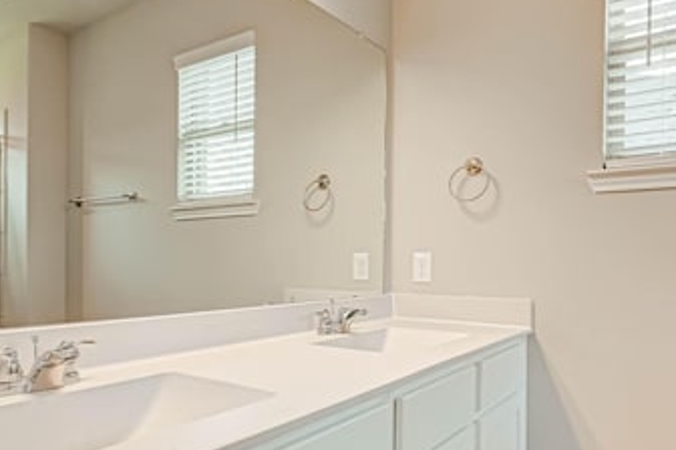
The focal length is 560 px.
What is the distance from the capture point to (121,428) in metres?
1.01

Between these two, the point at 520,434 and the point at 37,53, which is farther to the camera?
the point at 520,434

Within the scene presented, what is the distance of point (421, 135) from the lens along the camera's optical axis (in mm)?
2262

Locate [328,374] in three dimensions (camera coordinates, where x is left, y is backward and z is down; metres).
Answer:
(0.02, -1.16, 0.32)

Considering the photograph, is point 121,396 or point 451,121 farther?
point 451,121

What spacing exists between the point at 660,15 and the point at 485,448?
141cm

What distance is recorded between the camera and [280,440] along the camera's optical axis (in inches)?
31.6

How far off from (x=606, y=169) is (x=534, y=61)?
1.50 feet

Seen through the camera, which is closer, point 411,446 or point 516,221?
point 411,446

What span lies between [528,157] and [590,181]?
0.72 ft

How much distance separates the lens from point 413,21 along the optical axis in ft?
7.65

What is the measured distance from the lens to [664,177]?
179 centimetres

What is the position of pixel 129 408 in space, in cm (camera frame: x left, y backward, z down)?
(41, -104, 36)

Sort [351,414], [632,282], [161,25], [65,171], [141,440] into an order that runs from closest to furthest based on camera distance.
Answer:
[141,440], [351,414], [65,171], [161,25], [632,282]

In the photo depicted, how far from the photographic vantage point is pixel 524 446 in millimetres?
1914

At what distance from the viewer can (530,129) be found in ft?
6.68

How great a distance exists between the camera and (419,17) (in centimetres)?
232

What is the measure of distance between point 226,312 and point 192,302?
0.43ft

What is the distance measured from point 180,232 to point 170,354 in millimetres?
319

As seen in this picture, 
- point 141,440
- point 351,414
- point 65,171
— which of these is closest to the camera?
point 141,440

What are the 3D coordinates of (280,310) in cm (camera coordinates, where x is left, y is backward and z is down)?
(19, -176, 28)

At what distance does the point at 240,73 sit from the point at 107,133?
1.74 ft

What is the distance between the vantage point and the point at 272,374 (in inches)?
45.7
